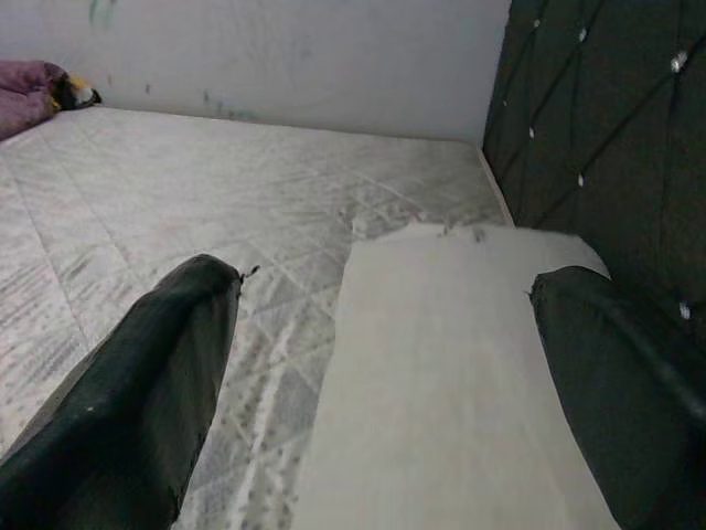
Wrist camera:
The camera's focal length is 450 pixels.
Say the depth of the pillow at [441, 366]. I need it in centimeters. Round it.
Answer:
36
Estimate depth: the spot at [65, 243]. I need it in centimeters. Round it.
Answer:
73
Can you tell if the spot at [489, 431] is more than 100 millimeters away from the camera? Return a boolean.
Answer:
True
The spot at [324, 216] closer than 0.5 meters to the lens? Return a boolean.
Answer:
False
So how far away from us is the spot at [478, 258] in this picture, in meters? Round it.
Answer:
0.49
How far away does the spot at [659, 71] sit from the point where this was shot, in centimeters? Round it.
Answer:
47
